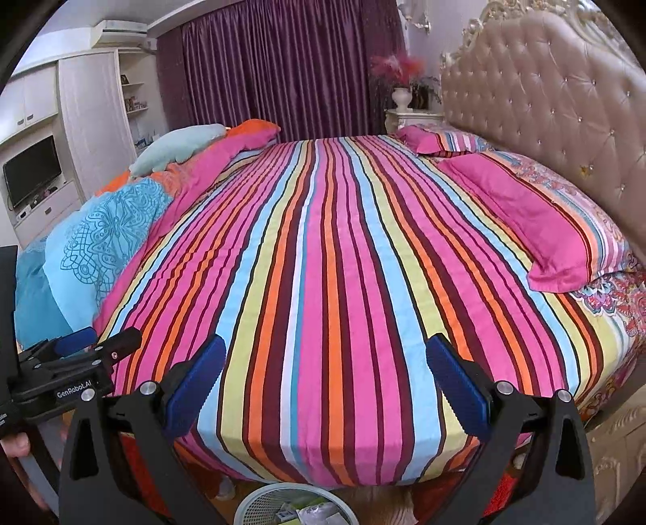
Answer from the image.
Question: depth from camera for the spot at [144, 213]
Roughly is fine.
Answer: approximately 57 cm

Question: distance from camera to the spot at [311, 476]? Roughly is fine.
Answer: approximately 26 cm

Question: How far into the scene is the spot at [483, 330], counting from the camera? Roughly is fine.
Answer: approximately 30 cm

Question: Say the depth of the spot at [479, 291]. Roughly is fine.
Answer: approximately 36 cm

